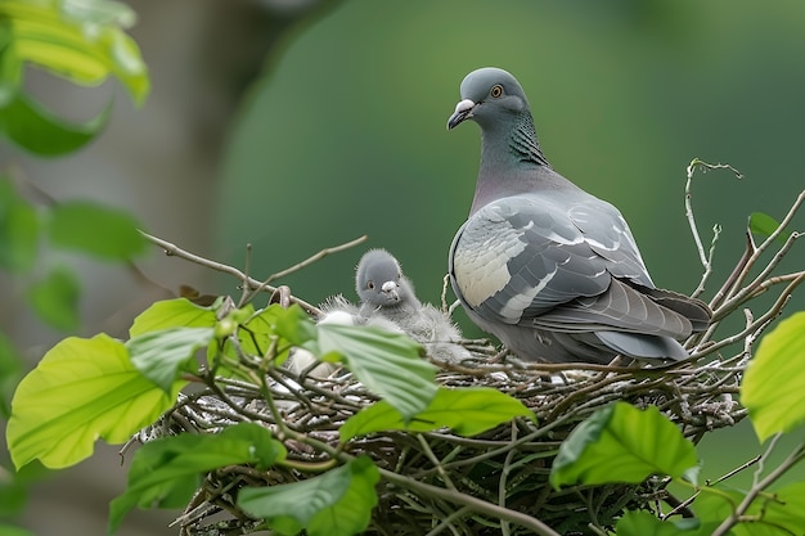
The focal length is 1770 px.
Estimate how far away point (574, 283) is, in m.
1.542
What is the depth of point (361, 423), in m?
1.154
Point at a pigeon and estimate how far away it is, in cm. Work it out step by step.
Location: (553, 252)
Edges: (455, 108), (643, 360)
Span in the image = √((643 - 455)² + (360 - 108)²) = 314 px
True span ≈ 28.6 cm
Distance from the camera = focal length × true span / span in the image = 1770 × 28.6 / 314 = 161.2 cm
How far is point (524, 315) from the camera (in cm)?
158.5
